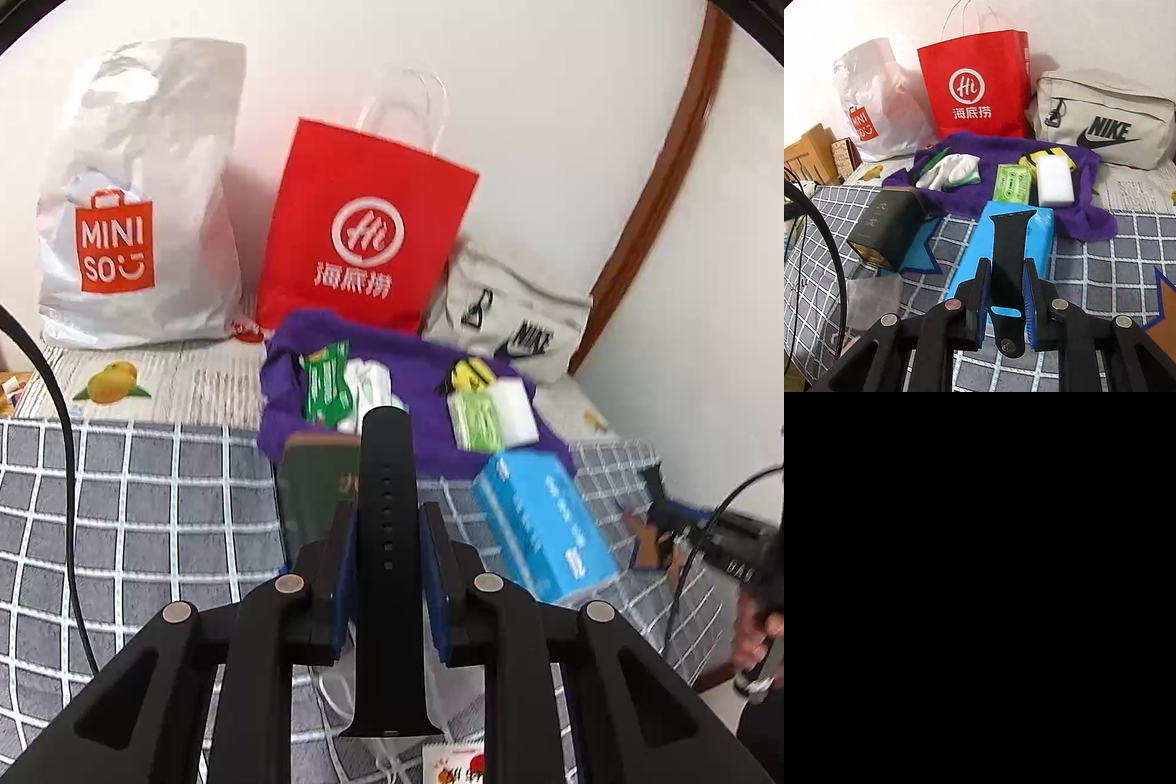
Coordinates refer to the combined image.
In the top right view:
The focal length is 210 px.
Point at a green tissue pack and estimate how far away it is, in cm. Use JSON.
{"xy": [1013, 182], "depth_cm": 31.7}
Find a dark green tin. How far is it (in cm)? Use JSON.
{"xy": [886, 231], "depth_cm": 24.8}
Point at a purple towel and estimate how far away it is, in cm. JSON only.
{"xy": [1069, 211], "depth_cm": 28.6}
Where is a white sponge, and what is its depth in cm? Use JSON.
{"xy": [1053, 180], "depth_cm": 31.1}
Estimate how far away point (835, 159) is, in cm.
73.9
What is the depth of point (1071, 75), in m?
0.356
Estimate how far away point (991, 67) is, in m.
0.349
